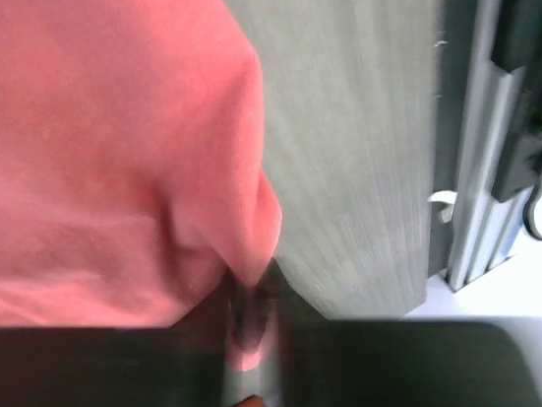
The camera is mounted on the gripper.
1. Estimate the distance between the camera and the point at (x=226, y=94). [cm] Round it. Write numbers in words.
eleven centimetres
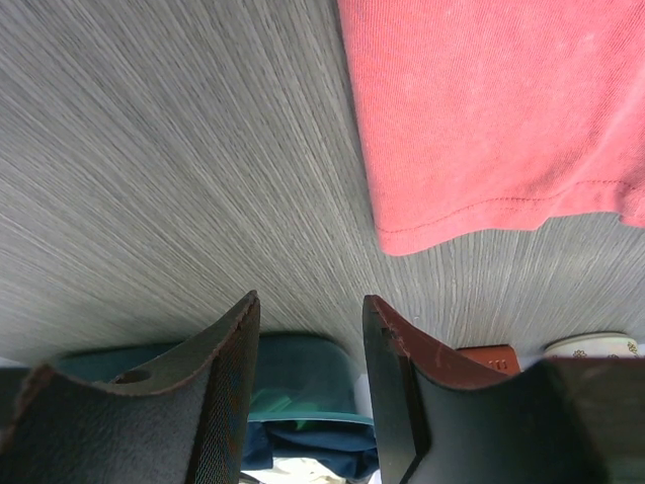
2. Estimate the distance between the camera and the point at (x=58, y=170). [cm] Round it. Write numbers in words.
seventeen centimetres
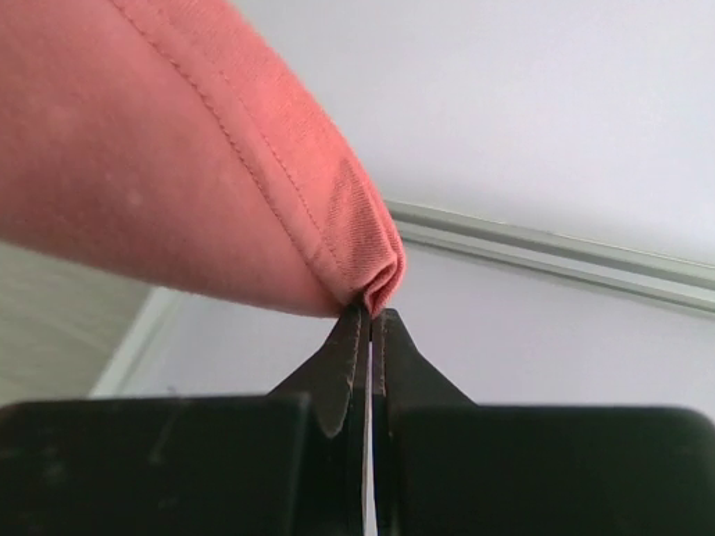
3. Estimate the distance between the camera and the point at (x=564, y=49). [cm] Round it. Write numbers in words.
twenty-nine centimetres
